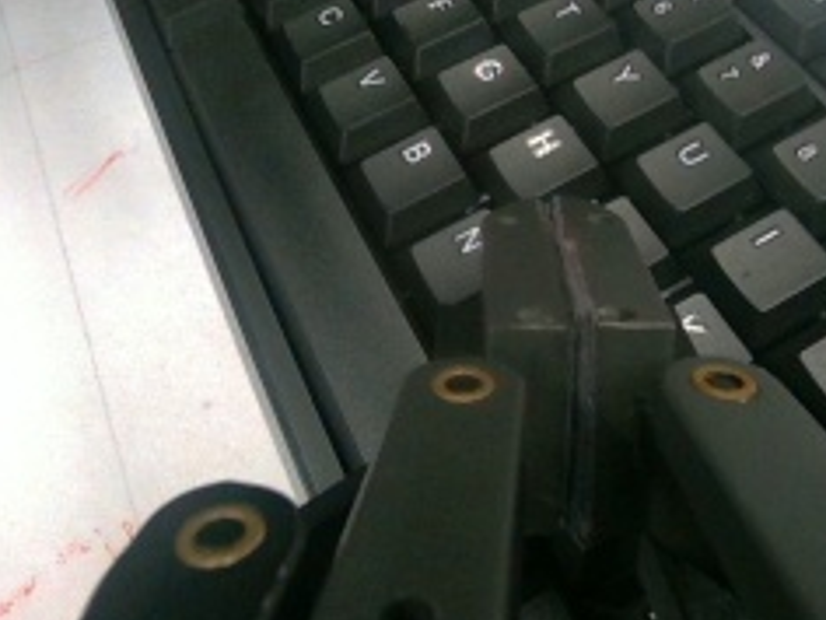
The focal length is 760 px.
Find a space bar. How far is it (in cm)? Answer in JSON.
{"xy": [351, 338], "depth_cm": 11.2}
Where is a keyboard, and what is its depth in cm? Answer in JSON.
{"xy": [470, 5], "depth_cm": 14.2}
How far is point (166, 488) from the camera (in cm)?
12.0
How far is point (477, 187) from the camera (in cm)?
12.7
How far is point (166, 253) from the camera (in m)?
0.142
